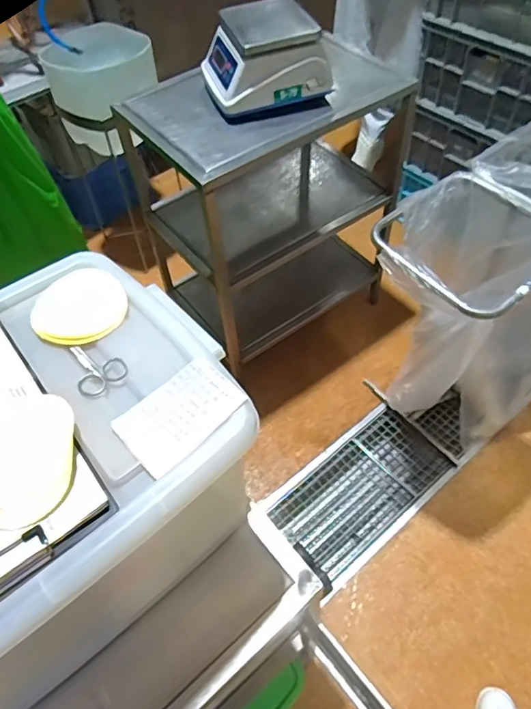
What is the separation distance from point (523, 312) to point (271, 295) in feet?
2.42

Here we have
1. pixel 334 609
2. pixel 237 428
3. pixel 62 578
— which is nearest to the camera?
pixel 62 578

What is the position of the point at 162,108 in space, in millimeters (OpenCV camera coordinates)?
(-245, -585, 1235)

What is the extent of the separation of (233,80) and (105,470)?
38.21 inches

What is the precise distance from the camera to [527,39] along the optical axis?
1389mm

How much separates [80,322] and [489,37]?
57.94 inches

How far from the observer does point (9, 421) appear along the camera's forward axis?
0.46 metres

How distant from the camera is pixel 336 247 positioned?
5.606 ft

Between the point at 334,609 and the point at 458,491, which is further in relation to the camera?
the point at 458,491

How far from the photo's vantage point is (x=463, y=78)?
159.5 centimetres

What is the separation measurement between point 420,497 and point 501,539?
0.749 ft

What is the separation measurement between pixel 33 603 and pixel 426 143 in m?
1.83

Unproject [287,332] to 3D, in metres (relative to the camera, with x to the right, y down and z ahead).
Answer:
(0.073, -0.071, 1.716)

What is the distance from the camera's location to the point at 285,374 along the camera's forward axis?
1.71 meters

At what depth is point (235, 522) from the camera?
2.066ft

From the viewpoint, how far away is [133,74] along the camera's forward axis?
157.5 centimetres

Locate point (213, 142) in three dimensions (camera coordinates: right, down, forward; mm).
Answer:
(-112, -462, 1129)

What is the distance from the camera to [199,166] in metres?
1.07

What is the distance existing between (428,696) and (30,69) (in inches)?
90.80

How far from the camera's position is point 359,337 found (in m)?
1.77

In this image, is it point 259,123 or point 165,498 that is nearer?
point 165,498

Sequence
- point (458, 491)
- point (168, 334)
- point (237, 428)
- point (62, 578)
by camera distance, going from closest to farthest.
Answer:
point (62, 578) → point (237, 428) → point (168, 334) → point (458, 491)

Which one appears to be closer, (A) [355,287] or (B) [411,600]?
(B) [411,600]
